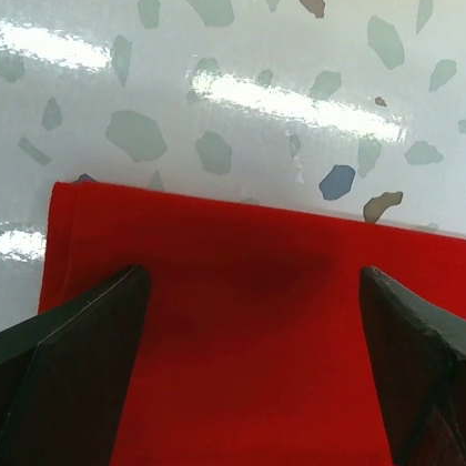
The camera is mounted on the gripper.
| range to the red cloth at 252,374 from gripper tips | 5 centimeters. |
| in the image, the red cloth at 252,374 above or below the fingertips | Below. |
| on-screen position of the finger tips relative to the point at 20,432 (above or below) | Above. |
